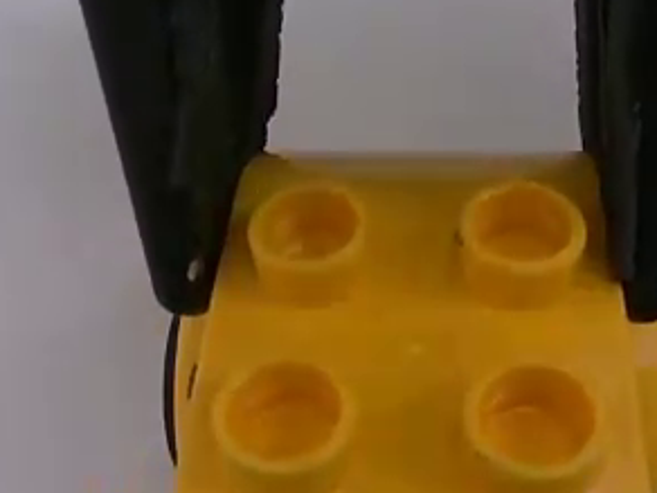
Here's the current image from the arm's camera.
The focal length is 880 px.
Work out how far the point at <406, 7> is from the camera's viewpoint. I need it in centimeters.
18.9 centimetres
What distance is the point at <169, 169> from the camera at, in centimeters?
7.1 centimetres
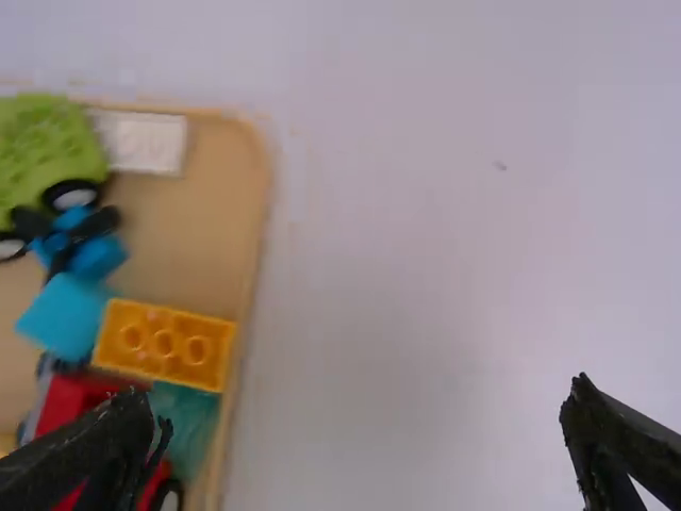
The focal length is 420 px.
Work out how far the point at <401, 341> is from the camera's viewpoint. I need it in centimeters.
20.5 centimetres
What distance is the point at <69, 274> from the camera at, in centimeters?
20.2 centimetres
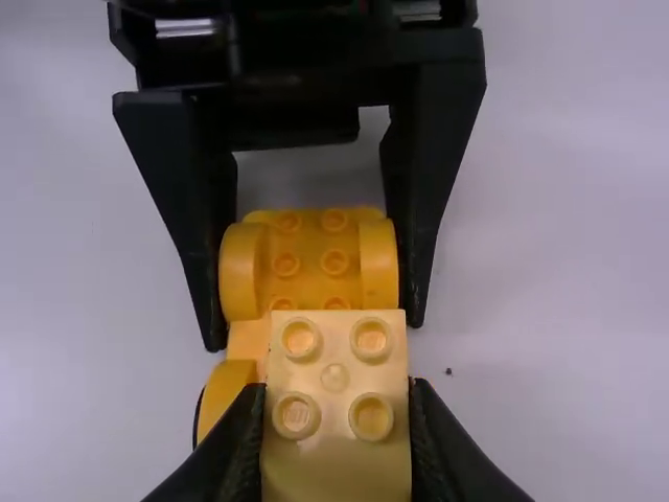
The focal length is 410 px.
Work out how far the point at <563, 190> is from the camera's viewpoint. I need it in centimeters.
16.7 centimetres
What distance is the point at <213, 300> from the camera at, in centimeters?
12.6 centimetres
